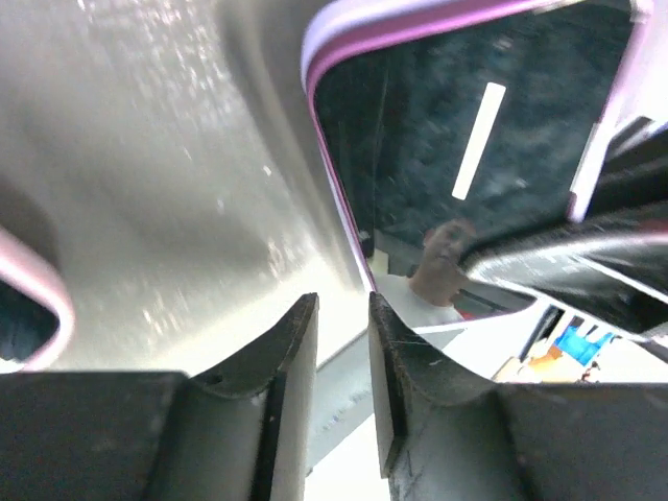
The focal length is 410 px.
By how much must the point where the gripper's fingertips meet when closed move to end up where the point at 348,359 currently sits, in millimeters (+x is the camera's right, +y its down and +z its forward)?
(4, 44, 88)

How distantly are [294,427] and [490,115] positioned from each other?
0.093 metres

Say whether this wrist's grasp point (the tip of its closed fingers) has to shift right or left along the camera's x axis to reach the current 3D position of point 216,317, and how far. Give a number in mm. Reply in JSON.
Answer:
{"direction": "left", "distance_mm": 44}

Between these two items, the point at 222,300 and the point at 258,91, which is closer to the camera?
the point at 258,91

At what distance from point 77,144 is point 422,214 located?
10.1 cm

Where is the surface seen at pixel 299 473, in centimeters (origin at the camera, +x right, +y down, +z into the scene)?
(-1.0, 5.6, 10.1)

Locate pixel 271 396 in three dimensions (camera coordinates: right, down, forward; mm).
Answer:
(-11, 24, 67)

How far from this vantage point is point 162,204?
0.104 metres

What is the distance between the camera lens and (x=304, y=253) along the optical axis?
0.155 meters

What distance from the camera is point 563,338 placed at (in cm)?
83.0

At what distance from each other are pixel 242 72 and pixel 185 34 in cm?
1.6

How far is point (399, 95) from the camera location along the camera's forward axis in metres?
0.108

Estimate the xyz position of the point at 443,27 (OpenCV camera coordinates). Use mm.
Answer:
(24, -52, 94)

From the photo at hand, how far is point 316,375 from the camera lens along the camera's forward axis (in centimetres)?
22.2

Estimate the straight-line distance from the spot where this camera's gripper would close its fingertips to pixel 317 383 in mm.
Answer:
97

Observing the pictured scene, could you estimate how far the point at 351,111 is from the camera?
0.366ft

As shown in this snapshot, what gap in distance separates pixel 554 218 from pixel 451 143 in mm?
47

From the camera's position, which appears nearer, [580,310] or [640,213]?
[640,213]

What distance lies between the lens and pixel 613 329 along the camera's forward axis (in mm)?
158

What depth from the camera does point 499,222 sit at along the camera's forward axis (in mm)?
138

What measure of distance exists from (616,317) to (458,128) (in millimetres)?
107

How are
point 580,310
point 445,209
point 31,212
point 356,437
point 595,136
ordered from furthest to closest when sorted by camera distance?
point 356,437, point 580,310, point 445,209, point 595,136, point 31,212

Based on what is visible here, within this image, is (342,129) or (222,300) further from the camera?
(222,300)

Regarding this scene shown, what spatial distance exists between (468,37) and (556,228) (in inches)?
2.90

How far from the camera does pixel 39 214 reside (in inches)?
3.40

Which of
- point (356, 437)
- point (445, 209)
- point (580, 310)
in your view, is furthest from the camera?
point (356, 437)

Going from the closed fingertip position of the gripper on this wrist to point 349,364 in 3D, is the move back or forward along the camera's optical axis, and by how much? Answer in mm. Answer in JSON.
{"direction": "forward", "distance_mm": 91}
